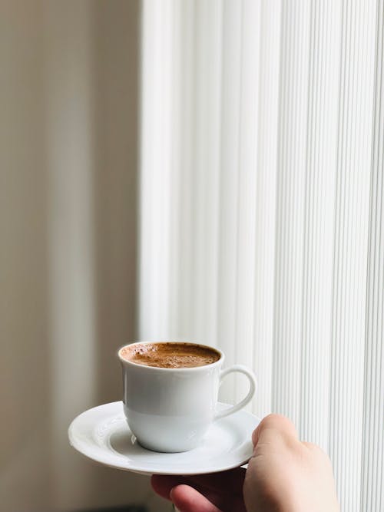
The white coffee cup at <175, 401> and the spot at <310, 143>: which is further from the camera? the spot at <310, 143>
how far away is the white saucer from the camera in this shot 53.7cm
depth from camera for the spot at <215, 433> 58.4cm
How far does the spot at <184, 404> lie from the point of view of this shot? 55.5cm
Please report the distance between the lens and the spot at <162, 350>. 61.0cm
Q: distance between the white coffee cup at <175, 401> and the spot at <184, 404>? 0.6cm
